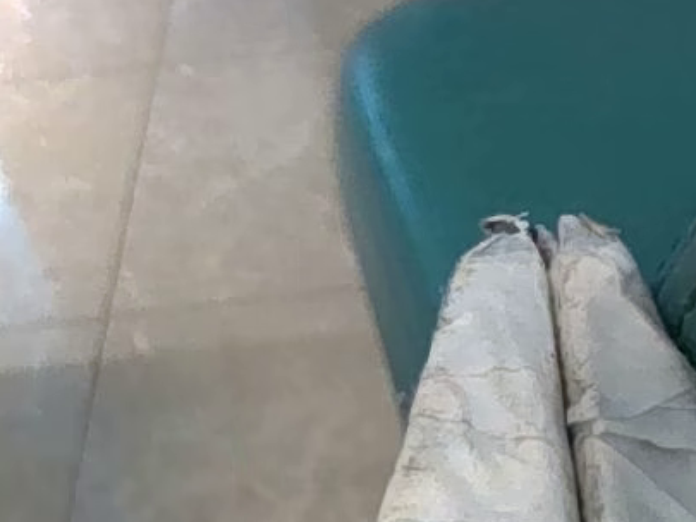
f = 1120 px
Q: does the spot at x=602, y=333 sit closer to the lens than the spot at x=43, y=464 does
A: Yes
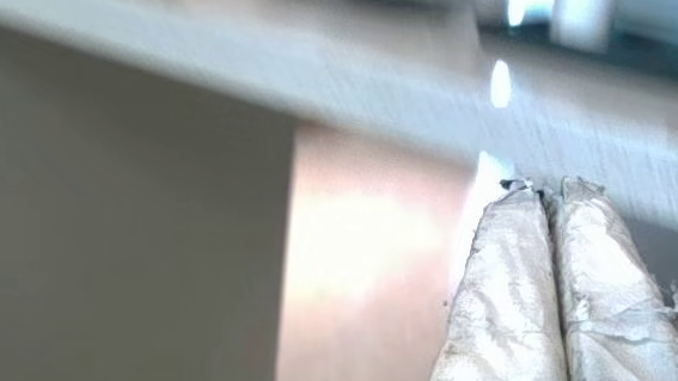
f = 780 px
Q: does the spot at x=450, y=177 sit closer to the lens than the counter near x=667, y=160 does
A: No
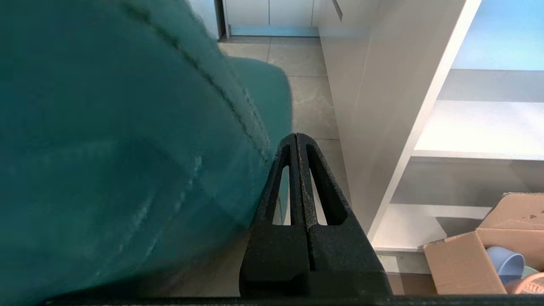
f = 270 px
Q: does the spot at x=414, y=253 sit closer to the lens than the cardboard box near x=475, y=259 does
A: No
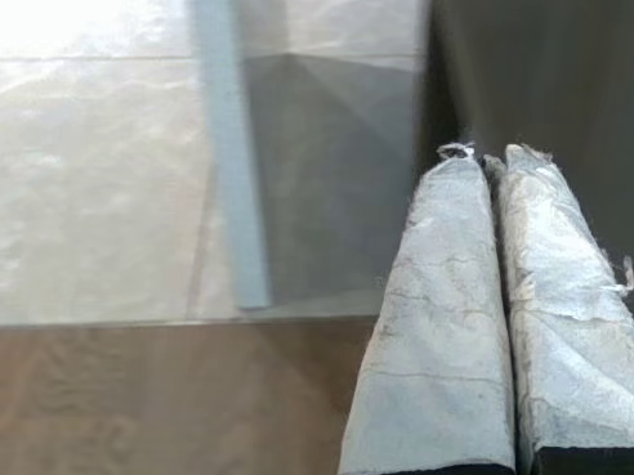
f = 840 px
Q: does the spot at x=17, y=303 sit closer to the lens than the spot at x=394, y=442 does
A: No
